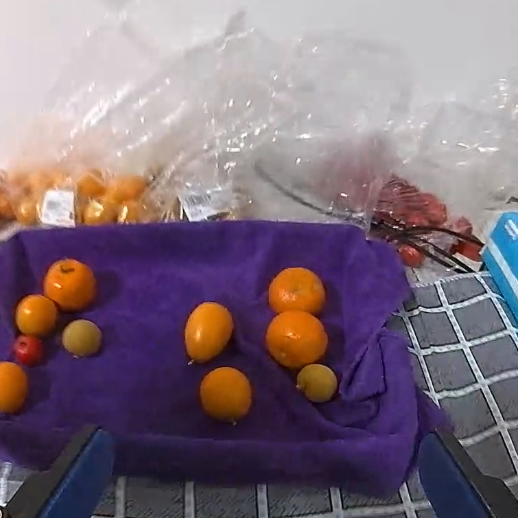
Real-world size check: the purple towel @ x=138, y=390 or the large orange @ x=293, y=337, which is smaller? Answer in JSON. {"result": "large orange"}
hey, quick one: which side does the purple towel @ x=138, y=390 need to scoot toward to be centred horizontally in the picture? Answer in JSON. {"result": "right"}
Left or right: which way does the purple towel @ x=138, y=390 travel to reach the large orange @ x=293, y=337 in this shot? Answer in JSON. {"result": "right"}
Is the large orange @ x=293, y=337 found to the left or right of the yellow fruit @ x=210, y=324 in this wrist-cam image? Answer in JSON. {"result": "right"}
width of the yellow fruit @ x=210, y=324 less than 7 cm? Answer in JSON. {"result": true}
